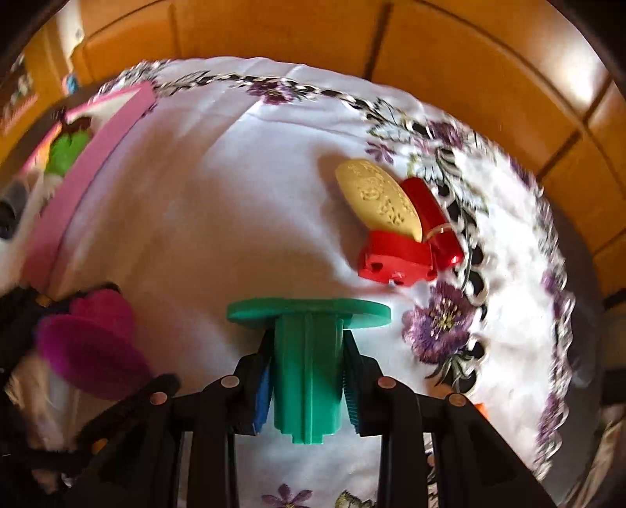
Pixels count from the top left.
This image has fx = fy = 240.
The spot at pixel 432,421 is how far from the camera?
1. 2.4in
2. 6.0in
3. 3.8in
1.
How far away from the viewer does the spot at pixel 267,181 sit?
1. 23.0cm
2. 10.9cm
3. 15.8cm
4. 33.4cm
3.
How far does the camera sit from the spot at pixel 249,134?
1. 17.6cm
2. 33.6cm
1.
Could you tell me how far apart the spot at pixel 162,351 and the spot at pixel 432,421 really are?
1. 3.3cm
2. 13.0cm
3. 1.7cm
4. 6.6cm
2.
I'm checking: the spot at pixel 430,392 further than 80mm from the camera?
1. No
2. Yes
2.
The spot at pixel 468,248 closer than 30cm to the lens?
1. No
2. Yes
2.
